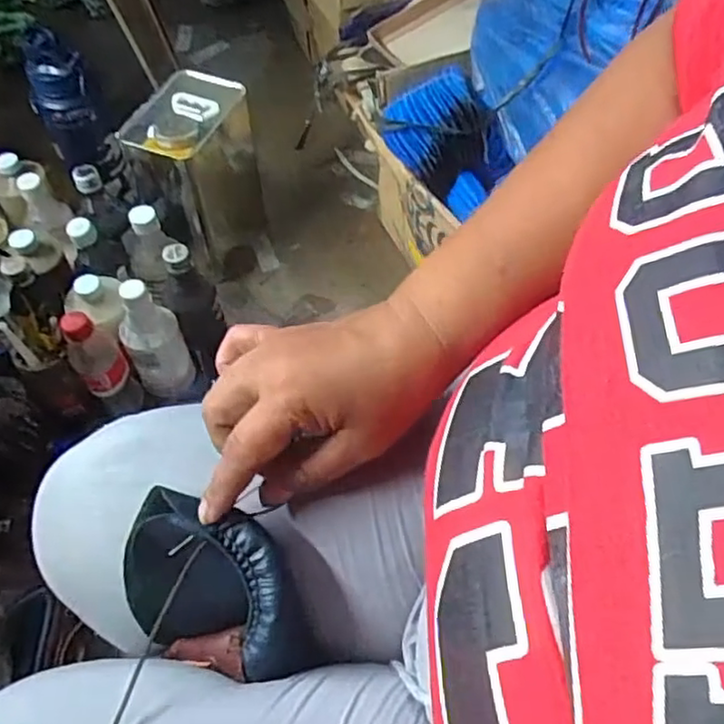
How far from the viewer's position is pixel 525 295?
310mm

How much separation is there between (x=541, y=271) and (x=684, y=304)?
148 mm

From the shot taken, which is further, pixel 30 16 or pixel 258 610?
pixel 30 16

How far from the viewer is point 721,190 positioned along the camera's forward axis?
16.7cm

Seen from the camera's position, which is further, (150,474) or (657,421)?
(150,474)

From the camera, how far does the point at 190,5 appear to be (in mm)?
1307

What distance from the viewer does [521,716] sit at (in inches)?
7.57

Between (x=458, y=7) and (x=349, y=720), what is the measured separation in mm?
995

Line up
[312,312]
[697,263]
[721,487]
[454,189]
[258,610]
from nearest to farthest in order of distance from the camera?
[721,487]
[697,263]
[258,610]
[454,189]
[312,312]

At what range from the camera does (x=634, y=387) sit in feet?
0.55

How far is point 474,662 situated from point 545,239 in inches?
7.40

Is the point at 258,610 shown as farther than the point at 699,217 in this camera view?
Yes

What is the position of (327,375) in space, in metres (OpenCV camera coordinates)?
(-0.015, 0.006, 0.299)

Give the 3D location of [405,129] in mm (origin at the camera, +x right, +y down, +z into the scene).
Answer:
(51, -274, 787)

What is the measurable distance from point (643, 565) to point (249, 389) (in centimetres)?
20.4

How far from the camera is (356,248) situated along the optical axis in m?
1.02

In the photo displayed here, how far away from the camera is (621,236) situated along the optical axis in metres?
0.19

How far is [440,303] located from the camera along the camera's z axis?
315 mm

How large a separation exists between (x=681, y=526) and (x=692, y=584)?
0.01m

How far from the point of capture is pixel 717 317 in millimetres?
155

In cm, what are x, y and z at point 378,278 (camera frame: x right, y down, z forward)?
(2.5, -12.5, 99.2)

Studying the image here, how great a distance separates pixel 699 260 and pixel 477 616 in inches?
5.04

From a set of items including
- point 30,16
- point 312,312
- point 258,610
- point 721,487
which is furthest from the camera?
point 30,16
